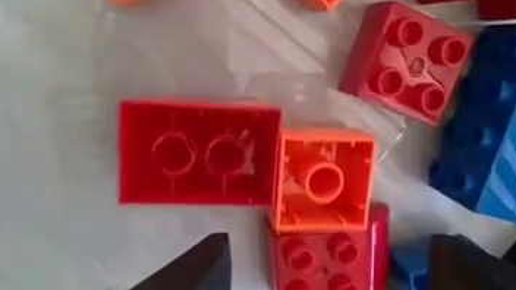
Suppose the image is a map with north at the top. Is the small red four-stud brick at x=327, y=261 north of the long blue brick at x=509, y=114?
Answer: no
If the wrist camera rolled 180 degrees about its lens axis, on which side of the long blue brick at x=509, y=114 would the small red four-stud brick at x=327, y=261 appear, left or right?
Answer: right
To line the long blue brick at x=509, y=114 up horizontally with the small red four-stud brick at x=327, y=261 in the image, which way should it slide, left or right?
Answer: left
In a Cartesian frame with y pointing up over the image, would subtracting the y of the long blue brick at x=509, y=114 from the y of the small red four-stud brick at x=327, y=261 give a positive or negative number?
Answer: negative
